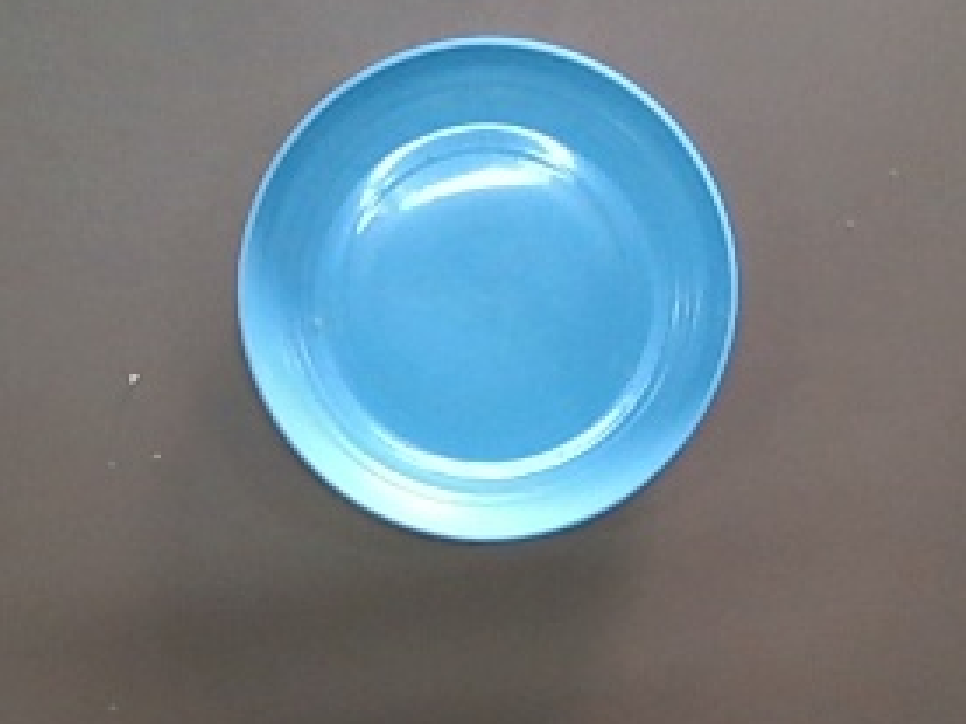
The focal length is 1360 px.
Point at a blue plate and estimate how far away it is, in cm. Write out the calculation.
Pixel: (491, 257)
Opposite edges: (239, 288), (736, 288)
Size in the image = 736 - 239 = 497 px
Physical size ≈ 19.7 cm
Depth = focal length · physical size / size in the image = 1360 · 19.7 / 497 = 53.9 cm
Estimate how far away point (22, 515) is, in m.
0.572
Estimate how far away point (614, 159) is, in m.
0.540
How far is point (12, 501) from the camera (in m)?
0.571
